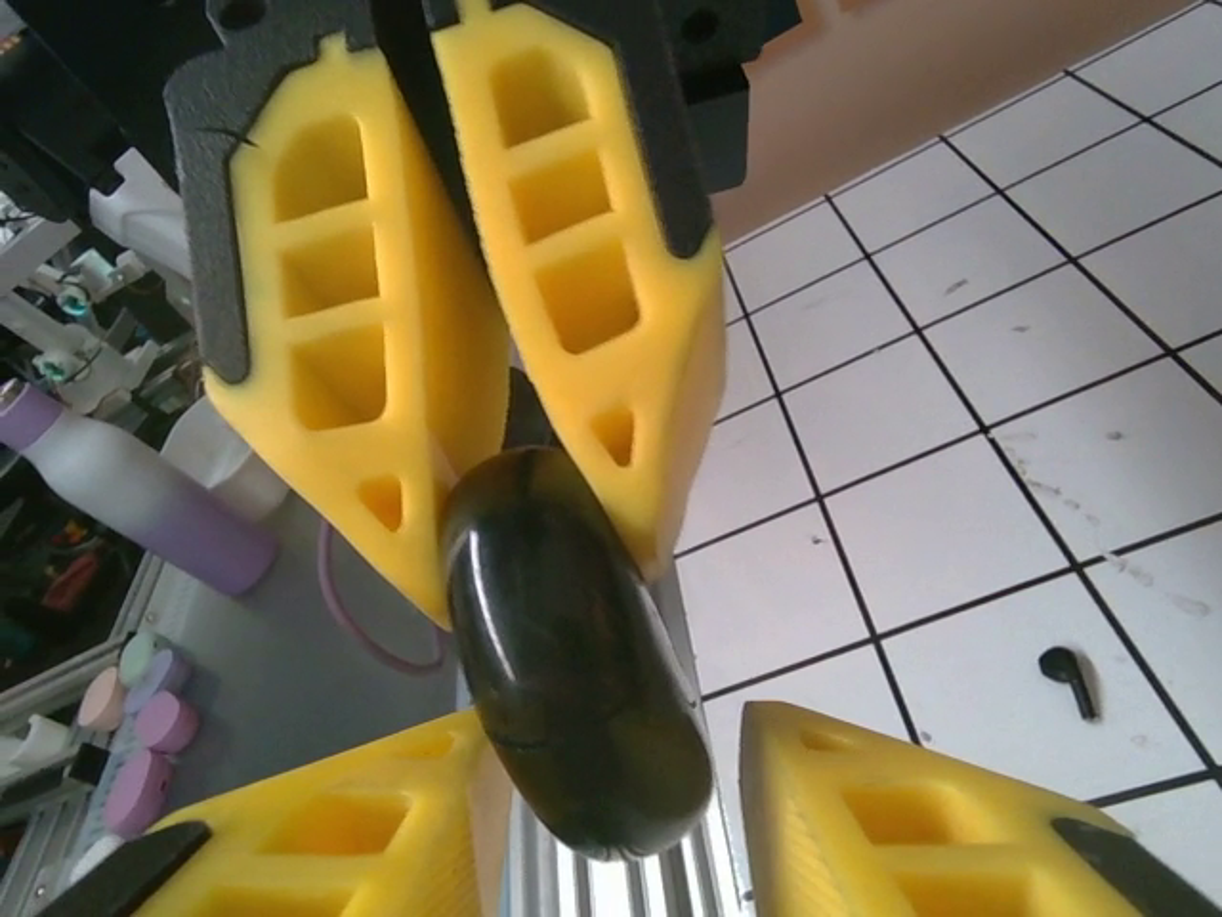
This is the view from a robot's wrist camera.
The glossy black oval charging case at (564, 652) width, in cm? roughly 2.0 centimeters
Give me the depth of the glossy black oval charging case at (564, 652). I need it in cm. 6.9 centimeters or so.
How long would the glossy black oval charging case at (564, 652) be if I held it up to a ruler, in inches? It measures roughly 1.7 inches.
